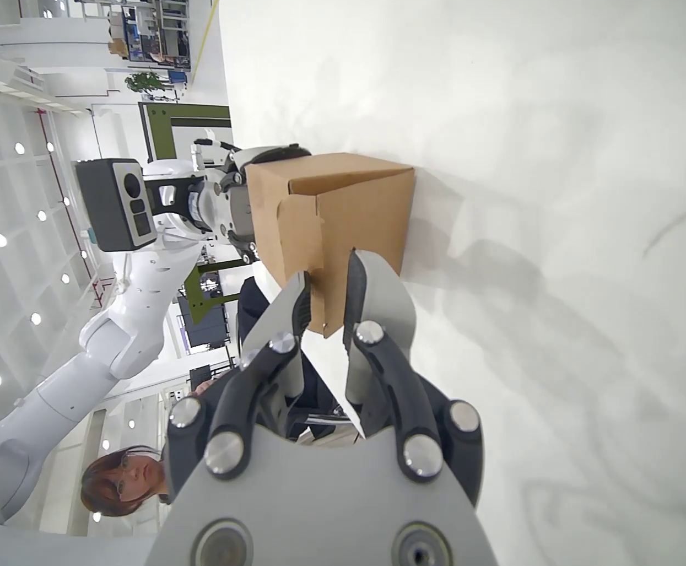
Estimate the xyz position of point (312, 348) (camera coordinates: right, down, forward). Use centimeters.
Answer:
(-5.2, 10.2, 41.8)

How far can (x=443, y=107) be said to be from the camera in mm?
136

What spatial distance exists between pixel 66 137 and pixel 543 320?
8.211 meters

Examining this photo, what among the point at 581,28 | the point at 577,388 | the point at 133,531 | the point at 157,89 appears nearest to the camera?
the point at 581,28

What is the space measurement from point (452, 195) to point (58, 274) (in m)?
7.627

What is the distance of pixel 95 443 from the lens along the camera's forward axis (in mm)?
4568

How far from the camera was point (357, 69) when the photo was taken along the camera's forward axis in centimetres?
18.4

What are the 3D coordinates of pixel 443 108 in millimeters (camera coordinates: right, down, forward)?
(55, -96, 136)

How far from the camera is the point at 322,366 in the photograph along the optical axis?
400 millimetres

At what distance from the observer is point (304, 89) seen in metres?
0.253

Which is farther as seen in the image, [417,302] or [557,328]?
[417,302]

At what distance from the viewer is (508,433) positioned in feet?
0.496

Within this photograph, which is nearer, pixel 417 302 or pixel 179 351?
pixel 417 302

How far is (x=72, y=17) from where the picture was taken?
368.6 cm

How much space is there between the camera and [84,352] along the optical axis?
408mm

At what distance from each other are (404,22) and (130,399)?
763.7cm

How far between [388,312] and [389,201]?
0.269 ft

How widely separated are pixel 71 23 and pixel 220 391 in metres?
7.898

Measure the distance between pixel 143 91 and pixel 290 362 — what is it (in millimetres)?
7492

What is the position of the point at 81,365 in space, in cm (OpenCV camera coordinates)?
(-43.7, 13.8, 39.7)

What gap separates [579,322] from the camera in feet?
0.354

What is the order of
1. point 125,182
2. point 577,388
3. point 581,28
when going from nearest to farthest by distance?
point 581,28
point 577,388
point 125,182
